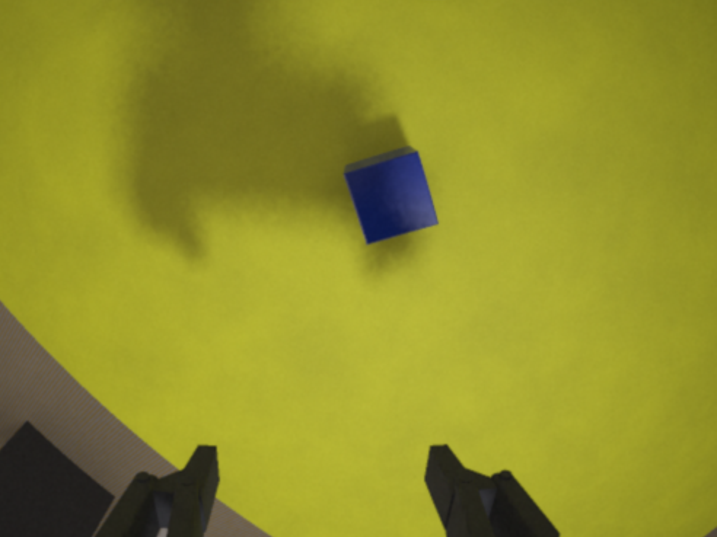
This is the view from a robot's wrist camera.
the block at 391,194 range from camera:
20.0 cm.
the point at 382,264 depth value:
24.9 cm.
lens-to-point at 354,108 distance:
22.0 cm.
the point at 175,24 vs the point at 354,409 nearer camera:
The point at 175,24.
